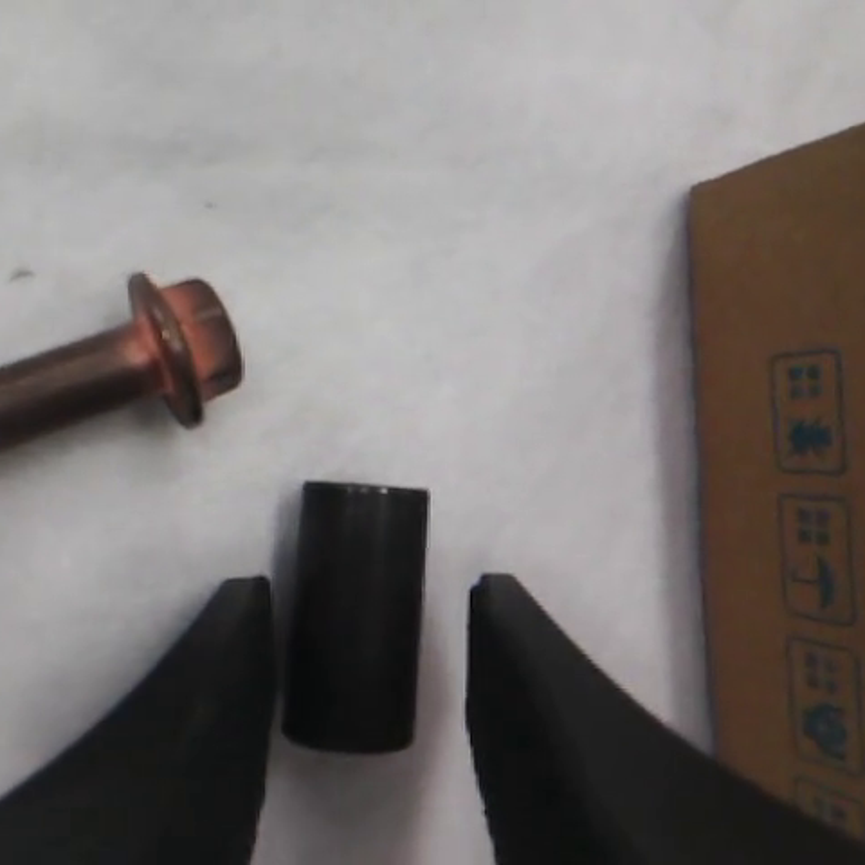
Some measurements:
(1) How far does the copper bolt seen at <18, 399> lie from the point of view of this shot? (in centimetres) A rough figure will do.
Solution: Roughly 11 cm.
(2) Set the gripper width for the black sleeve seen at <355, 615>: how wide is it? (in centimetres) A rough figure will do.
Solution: Roughly 2 cm.
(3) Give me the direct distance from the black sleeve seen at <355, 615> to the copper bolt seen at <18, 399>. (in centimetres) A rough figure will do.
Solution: Roughly 5 cm.
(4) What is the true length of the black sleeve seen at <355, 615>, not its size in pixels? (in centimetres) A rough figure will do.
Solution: Roughly 3 cm.
